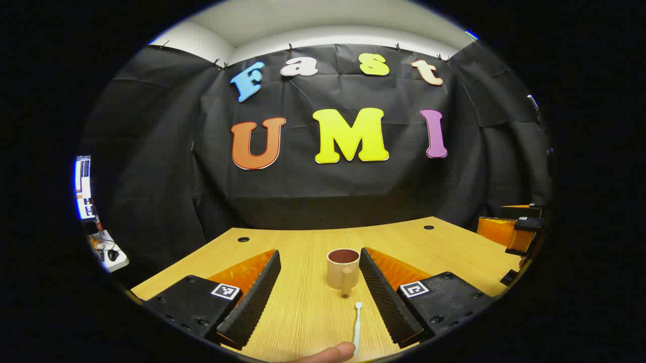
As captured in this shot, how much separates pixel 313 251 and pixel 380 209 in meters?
0.39

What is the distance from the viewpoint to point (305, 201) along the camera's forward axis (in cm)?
69.2

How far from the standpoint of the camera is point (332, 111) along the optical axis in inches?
27.04

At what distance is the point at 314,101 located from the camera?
68.8 centimetres

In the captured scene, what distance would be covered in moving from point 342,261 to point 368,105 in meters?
0.77

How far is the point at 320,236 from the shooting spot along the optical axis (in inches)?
23.89

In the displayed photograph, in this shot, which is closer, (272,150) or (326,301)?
(326,301)

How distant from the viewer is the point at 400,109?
2.269ft

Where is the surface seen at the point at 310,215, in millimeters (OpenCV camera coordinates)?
(-49, 147, 697)

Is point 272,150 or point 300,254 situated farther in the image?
point 272,150

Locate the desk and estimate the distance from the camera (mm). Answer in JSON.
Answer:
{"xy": [303, 241], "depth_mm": 561}

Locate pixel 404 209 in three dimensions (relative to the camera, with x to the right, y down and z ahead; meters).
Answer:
(0.404, 0.131, 0.701)

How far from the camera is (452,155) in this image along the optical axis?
0.64 metres

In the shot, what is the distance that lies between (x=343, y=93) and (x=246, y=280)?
872 mm

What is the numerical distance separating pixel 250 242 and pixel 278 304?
0.35m

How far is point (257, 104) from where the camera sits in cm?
68.8

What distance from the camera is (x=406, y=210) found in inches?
27.63
